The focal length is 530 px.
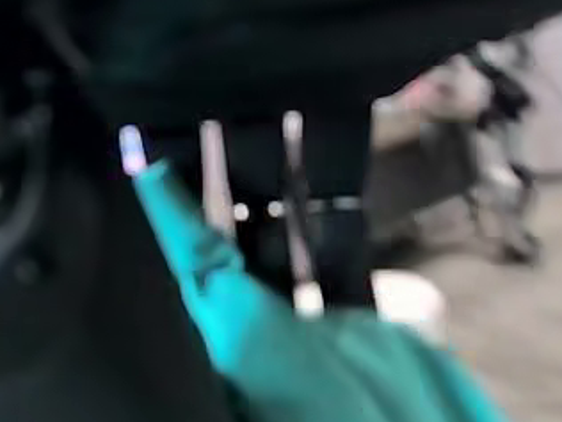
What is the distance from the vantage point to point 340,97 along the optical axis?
0.08m

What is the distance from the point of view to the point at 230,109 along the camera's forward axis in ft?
0.26

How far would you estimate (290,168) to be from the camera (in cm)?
12.2

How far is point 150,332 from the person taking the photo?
0.07 metres

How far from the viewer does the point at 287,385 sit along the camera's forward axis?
10.5 centimetres

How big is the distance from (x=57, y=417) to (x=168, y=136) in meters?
0.06

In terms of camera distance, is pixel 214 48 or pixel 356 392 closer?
pixel 214 48

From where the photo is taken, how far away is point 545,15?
6.6 cm

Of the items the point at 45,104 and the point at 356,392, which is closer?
the point at 45,104

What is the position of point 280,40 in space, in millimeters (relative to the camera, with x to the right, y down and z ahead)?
(0, -20, 62)

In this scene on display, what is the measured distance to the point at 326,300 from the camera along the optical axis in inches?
5.04

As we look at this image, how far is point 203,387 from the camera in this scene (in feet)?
0.27

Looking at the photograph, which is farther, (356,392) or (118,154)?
(356,392)

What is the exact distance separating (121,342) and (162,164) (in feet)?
0.18

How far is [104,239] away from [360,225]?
0.08 metres

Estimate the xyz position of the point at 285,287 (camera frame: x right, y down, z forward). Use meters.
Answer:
(0.001, 0.018, 0.128)

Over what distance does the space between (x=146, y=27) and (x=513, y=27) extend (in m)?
0.04

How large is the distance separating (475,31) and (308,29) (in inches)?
0.79

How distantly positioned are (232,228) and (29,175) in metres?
0.07

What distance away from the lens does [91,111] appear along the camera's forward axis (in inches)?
2.57

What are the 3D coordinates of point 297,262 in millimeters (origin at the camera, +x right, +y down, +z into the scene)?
(4, 12, 127)
